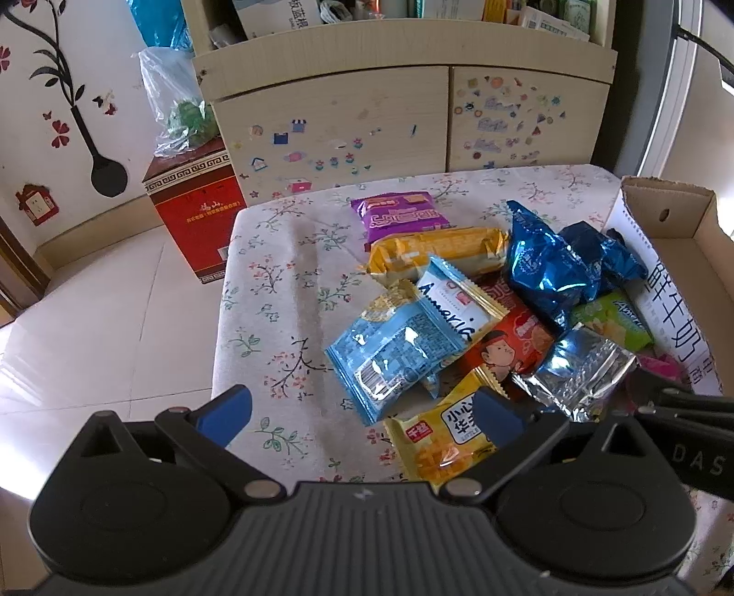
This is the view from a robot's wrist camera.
[INFO] camera-to-desk at pixel (275, 284) distance: 30.7 cm
[INFO] the surface at (168, 322) depth (from camera): 65.3 cm
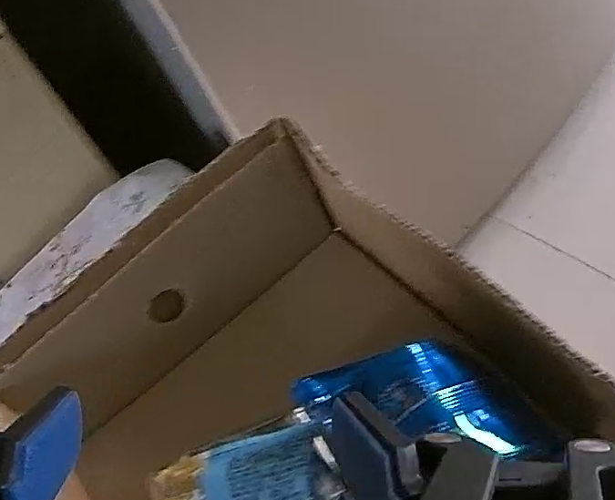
[INFO] camera-to-surface at (412, 45) distance: 49.9 cm
[INFO] the surface at (182, 432) depth (from camera): 31.0 cm
